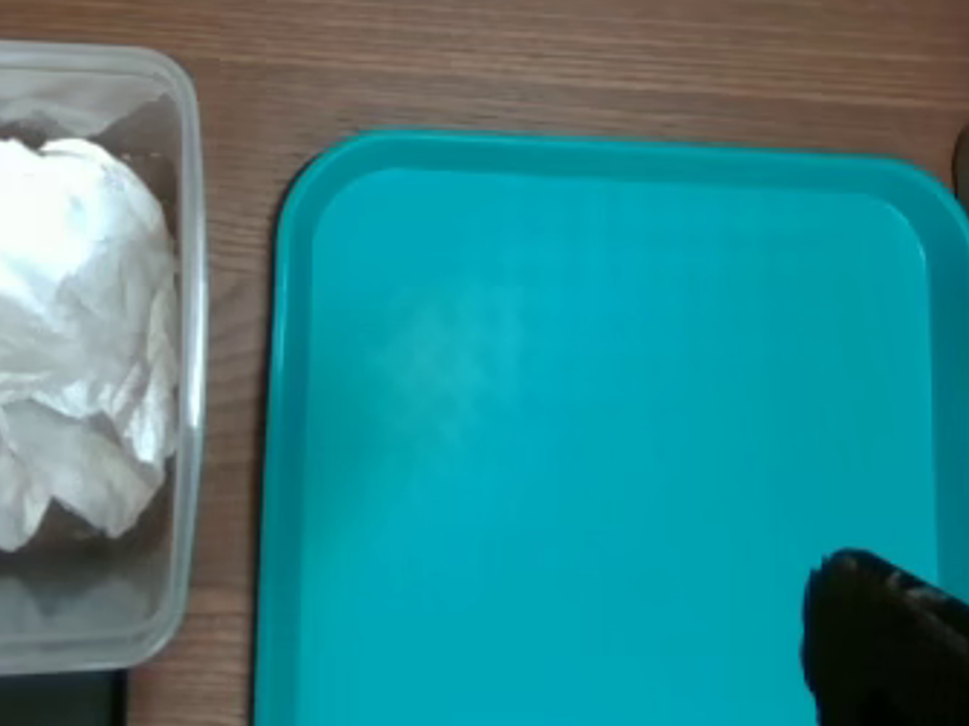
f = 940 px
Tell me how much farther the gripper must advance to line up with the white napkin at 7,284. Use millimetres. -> 235 millimetres
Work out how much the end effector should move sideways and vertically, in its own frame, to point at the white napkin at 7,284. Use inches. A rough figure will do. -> 5 inches to the left, then 4 inches down
